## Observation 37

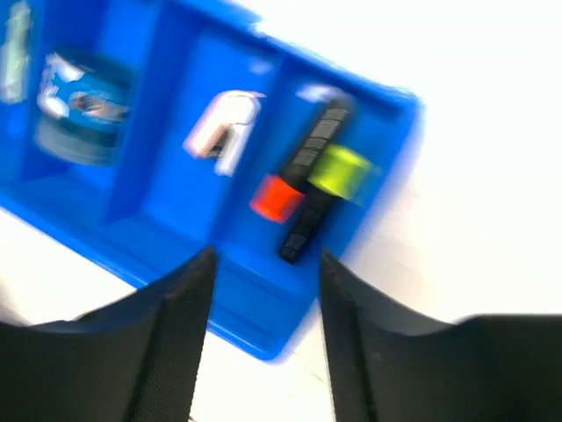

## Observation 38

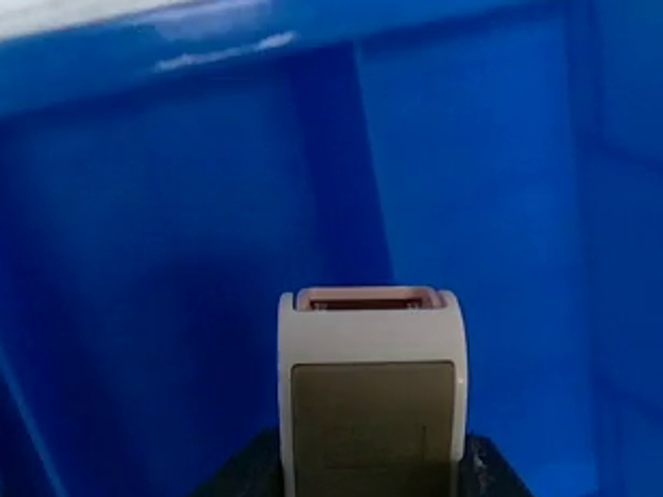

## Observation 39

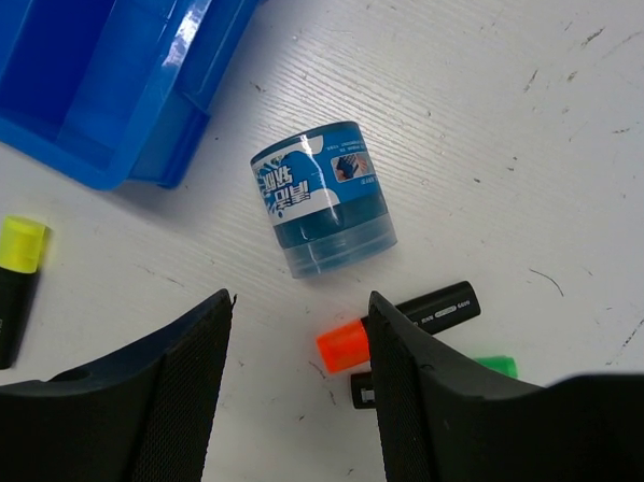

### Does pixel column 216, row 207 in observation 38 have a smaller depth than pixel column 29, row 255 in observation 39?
yes

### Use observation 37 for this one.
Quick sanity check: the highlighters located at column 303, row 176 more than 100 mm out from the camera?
yes

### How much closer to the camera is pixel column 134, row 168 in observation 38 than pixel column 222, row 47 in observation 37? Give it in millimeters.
39 mm

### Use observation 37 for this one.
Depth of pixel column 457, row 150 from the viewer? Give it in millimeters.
249 mm

